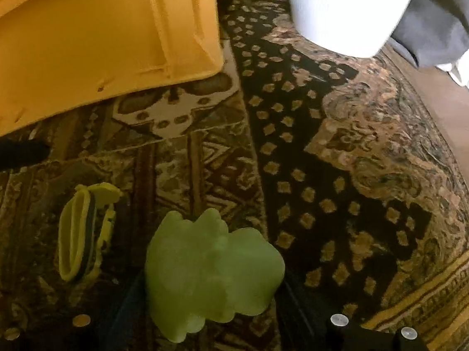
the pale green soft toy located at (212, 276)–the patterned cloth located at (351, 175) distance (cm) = 11.3
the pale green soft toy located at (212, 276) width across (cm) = 5.5
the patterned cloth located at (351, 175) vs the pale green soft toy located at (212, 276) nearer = pale green soft toy
